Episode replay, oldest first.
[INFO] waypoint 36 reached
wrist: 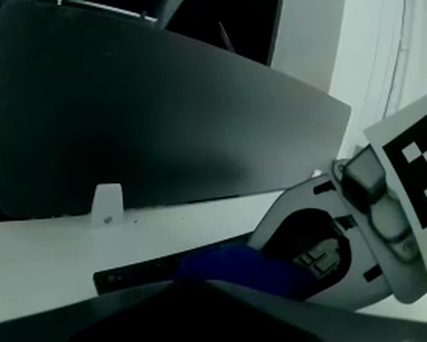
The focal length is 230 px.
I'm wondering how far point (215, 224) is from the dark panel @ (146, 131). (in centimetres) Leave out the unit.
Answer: 17.5
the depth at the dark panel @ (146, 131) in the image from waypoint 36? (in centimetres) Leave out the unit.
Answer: 28.1
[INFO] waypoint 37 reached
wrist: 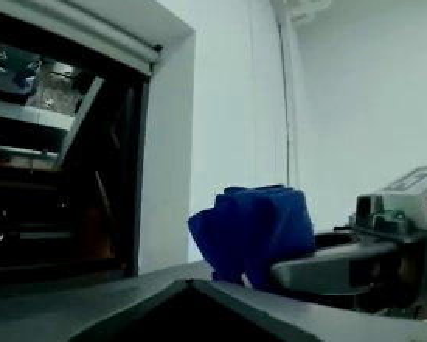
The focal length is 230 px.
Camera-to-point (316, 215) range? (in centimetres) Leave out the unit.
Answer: 167.0
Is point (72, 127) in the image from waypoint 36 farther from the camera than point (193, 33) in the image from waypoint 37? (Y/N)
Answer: N
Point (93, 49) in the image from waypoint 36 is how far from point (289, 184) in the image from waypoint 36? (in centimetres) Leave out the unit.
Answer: 50.0
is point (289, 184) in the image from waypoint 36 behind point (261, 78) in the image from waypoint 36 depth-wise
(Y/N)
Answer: Y
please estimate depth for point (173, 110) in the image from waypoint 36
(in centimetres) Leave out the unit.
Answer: 29.3
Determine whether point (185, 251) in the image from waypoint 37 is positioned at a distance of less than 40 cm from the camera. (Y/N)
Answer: N
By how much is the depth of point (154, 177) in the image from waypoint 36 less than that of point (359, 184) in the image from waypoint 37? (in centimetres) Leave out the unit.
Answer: 121.0
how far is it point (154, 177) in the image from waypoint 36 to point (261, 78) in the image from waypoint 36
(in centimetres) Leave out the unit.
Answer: 23.5
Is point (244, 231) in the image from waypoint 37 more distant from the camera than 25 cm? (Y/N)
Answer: N
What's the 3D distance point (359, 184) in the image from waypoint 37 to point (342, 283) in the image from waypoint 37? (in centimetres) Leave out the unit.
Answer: 167.1
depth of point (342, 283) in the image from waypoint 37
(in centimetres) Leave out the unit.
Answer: 14.5
